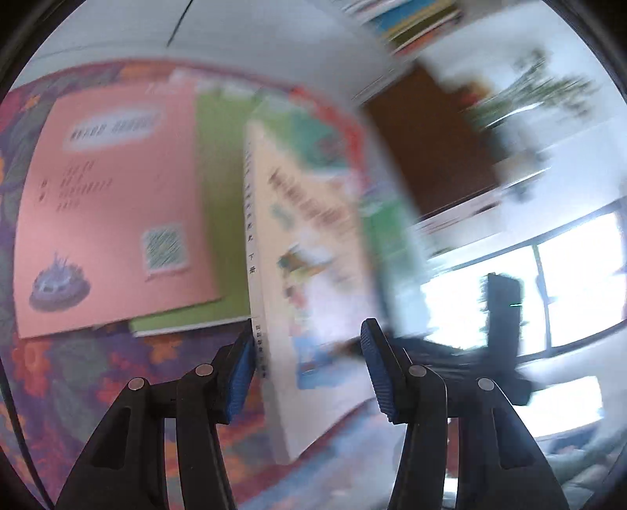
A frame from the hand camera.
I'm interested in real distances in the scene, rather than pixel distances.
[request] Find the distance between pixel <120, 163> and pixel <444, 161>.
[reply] 55.8 centimeters
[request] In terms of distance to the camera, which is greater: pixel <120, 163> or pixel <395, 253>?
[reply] Pixel <395, 253>
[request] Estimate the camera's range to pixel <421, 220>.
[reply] 49.5 centimeters
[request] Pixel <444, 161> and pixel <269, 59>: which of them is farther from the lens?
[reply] Pixel <444, 161>
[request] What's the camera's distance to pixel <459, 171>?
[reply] 42.3 centimeters
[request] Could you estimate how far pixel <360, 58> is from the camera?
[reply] 38.2 centimeters
